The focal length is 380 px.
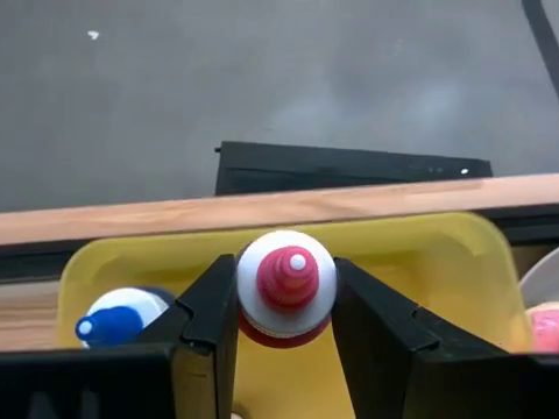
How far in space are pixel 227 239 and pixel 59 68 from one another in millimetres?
1414

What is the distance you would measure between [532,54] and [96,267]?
1600 millimetres

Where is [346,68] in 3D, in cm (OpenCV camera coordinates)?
(22.5, -48.0, 129.2)

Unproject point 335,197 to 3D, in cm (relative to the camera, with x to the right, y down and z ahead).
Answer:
(3.4, -0.7, 23.4)

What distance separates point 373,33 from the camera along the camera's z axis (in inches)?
52.92

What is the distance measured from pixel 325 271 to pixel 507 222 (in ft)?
0.556

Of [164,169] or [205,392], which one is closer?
[205,392]

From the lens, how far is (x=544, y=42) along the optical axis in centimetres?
134.5

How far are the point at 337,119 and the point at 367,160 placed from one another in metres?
0.637

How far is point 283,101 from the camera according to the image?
1242 mm

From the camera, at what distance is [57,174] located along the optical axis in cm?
113.4

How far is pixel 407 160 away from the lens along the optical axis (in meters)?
0.627

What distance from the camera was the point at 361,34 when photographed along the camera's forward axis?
4.398 ft

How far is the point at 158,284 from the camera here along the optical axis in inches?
8.22

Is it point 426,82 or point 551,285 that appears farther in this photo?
point 426,82

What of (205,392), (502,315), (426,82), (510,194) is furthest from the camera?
(426,82)

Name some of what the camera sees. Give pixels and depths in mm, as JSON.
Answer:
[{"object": "blue-capped bottle", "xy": [118, 324], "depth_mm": 102}]

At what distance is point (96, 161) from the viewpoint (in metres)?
1.152
